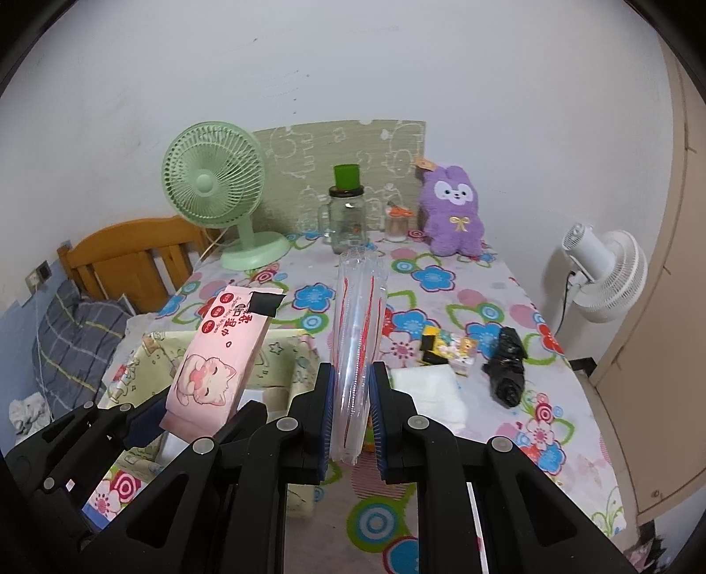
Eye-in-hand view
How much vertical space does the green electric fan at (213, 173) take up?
It's 302mm tall.

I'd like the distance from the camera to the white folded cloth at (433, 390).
I'd say 269mm.

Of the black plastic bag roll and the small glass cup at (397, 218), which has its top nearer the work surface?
It's the black plastic bag roll.

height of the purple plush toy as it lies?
It's 155mm tall.

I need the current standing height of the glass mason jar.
It stands 128mm high.

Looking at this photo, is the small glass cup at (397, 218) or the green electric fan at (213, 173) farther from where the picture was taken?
My answer is the small glass cup.

